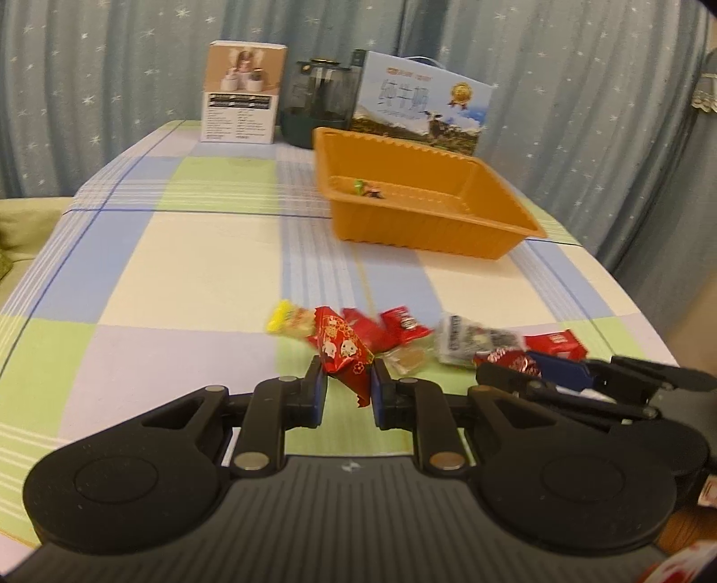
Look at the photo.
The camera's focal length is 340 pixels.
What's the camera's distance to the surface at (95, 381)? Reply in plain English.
The distance from the camera to the surface at (95, 381) is 16.8 centimeters.
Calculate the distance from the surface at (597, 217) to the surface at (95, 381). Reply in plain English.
The 3D distance between the surface at (597, 217) and the surface at (95, 381) comes to 144.0 centimeters.
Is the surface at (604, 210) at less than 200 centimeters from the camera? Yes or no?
yes
